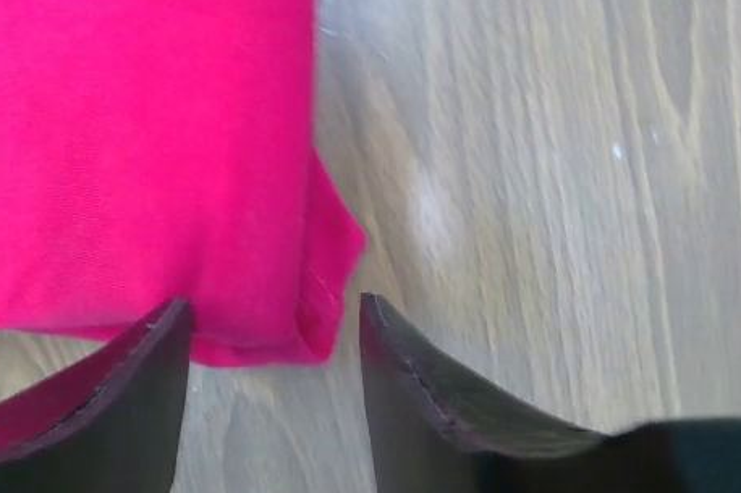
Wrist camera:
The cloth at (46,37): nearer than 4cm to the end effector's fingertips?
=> Nope.
